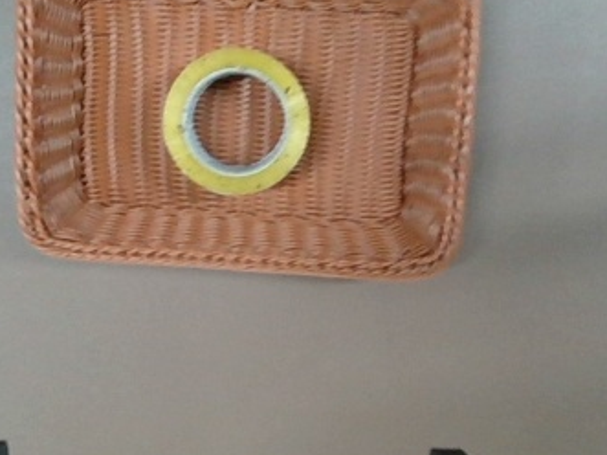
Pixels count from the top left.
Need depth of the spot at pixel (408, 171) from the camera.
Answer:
Estimated at 0.602 meters.
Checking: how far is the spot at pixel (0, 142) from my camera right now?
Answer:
I'd say 0.591 meters.
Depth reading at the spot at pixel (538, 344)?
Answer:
Somewhere near 0.643 meters.
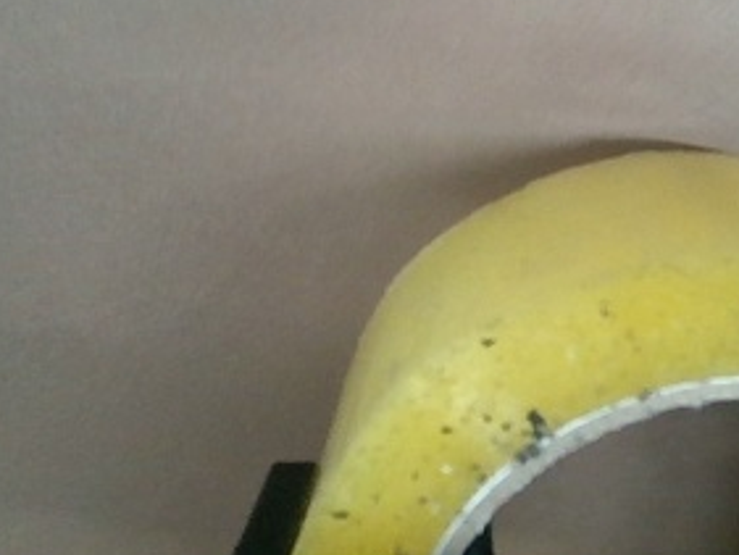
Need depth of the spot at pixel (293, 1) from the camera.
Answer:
Estimated at 0.158 meters.
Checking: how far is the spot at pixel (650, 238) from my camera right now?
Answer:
I'd say 0.116 meters.
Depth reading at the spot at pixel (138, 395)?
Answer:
Somewhere near 0.182 meters.
